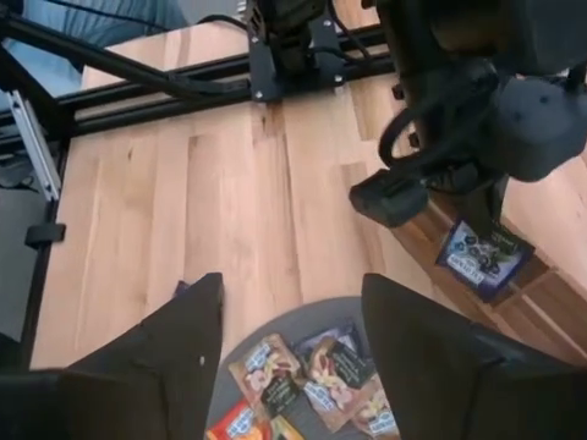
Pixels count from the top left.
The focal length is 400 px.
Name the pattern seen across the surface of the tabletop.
Woodgrain
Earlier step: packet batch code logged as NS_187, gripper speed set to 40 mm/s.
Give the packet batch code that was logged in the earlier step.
NS_187
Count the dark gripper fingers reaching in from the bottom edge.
There are two gripper fingers.
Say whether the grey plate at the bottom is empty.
No, there are several packets on it.
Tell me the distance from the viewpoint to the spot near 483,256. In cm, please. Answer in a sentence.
I'd estimate 35.8 centimetres.
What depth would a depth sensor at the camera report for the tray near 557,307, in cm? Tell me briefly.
Around 38.3 centimetres.
